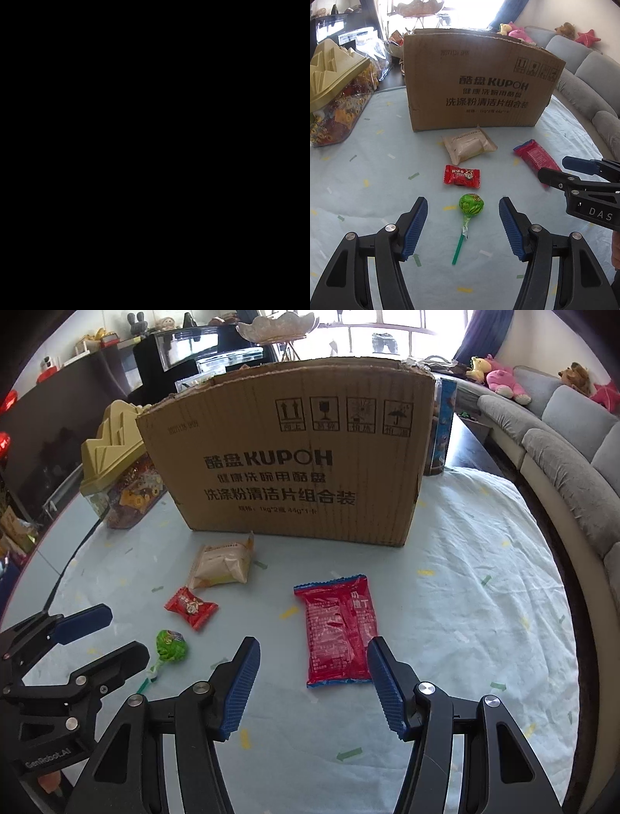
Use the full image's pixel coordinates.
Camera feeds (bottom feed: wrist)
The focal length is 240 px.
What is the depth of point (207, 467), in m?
0.167
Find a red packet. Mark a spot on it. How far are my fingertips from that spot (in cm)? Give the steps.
Where the fingertips would meet: pixel (314, 642), depth: about 12.9 cm
Red packet: pixel (339, 634), depth: about 14.9 cm
Forward = object depth - fingertip depth = 14.9 - 12.9 = 2.0 cm
Right of the fingertips: about 1.6 cm
Down from the fingertips: about 0.0 cm
Straight-line distance = sqrt(forward^2 + right^2 + down^2) = sqrt(2.0^2 + 1.6^2 + 0.0^2) = 2.6 cm
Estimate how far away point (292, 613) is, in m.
0.178
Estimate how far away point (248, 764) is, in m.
0.115
